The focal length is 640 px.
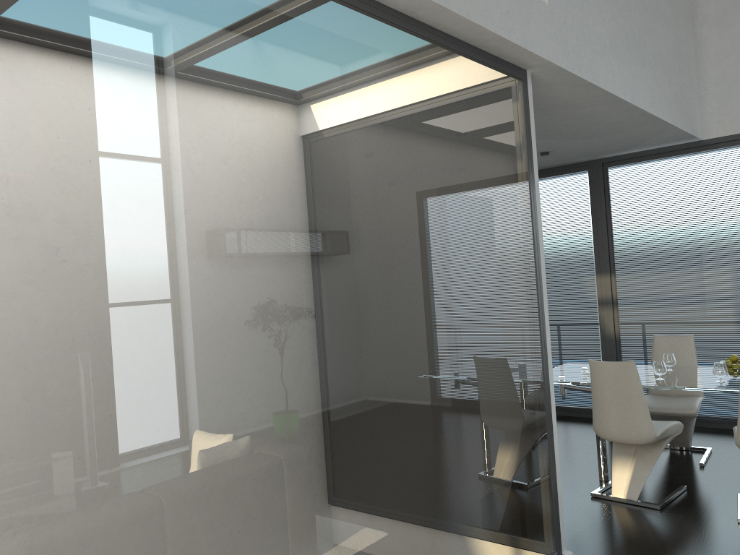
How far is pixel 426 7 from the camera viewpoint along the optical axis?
8.63ft

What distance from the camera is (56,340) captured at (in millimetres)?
1513

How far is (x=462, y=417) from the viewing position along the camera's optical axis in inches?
112

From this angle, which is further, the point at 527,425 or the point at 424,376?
the point at 527,425

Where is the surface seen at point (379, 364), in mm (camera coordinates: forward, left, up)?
(2422, -37, -329)

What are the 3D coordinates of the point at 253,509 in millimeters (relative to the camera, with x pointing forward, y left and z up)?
(1926, 351, -698)

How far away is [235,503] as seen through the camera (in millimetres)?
1877

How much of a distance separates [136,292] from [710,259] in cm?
578

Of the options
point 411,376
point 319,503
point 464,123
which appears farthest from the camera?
point 464,123

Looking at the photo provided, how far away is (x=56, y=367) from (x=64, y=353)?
4 cm

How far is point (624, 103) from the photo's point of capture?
14.5ft

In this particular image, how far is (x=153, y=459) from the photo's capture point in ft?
5.53

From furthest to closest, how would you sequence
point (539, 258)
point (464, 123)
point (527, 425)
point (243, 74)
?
point (539, 258)
point (527, 425)
point (464, 123)
point (243, 74)

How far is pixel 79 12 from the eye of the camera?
5.27 ft

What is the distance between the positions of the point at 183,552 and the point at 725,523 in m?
3.45

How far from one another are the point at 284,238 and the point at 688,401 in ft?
13.8

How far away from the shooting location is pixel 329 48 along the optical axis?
2315 mm

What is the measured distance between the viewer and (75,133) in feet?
5.18

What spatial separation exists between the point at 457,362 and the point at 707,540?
2043 millimetres

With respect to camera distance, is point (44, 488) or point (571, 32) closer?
point (44, 488)

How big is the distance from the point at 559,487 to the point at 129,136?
9.62ft

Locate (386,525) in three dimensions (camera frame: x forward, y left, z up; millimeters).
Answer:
(2395, -61, -925)

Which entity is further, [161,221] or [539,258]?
[539,258]
